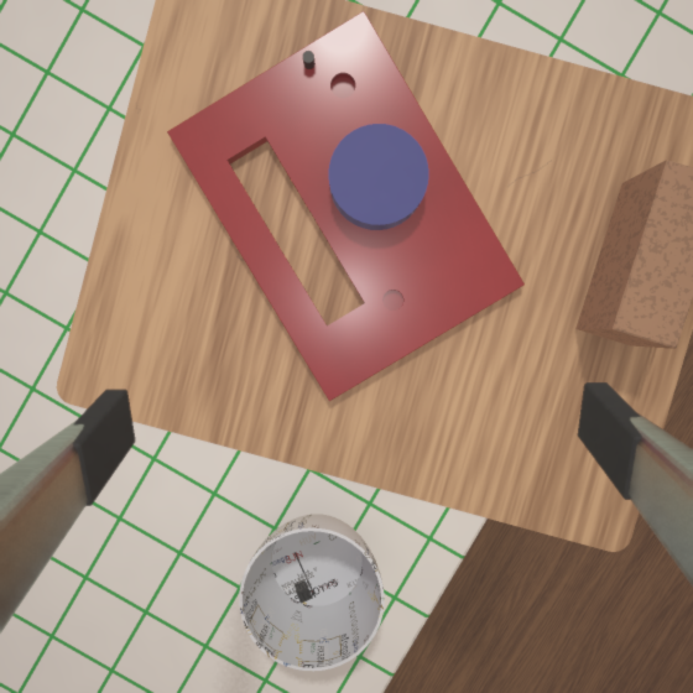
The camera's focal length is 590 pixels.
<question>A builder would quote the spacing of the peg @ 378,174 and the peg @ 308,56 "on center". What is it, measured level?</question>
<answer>7.5 centimeters</answer>
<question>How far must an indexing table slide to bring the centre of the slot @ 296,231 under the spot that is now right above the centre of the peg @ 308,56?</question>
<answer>9.2 centimeters</answer>
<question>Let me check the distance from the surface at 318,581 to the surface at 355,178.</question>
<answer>22.5 centimeters</answer>
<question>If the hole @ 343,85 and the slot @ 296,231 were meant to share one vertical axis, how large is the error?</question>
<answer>8.4 centimeters</answer>
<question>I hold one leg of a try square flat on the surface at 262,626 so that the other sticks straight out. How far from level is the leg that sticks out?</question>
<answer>6 degrees</answer>
